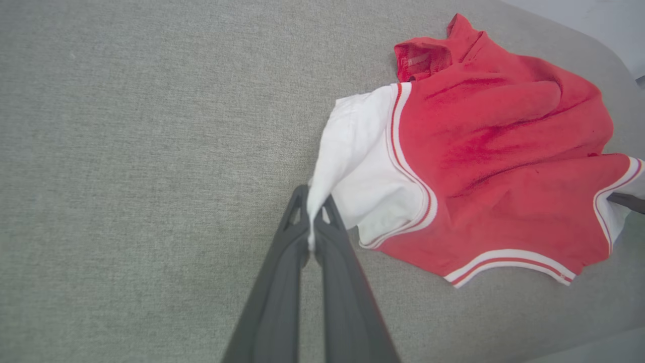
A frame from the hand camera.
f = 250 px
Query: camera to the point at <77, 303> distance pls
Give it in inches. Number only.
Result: 5.6
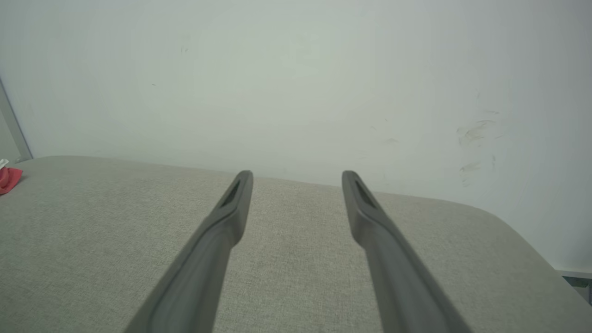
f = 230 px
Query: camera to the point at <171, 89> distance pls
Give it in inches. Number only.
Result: 23.8
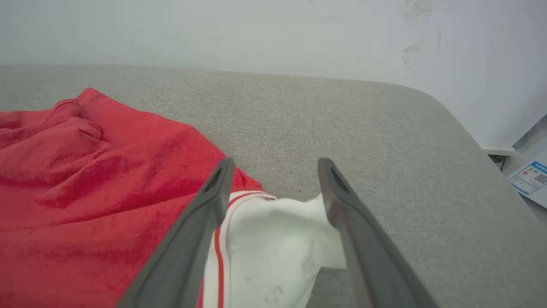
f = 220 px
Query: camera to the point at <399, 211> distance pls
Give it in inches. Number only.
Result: 8.0
